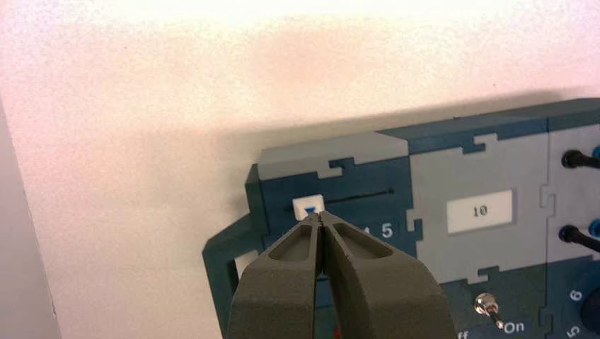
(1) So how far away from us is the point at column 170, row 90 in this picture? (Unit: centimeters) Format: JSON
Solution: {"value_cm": 26.4}
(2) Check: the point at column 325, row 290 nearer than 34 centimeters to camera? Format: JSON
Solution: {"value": true}
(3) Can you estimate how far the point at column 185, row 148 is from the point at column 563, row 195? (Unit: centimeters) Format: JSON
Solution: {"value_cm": 29.9}
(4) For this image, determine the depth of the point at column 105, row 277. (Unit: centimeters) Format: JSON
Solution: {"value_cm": 29.3}
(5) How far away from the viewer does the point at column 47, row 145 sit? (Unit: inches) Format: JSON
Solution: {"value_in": 10.4}
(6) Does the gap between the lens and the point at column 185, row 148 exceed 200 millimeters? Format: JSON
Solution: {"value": true}
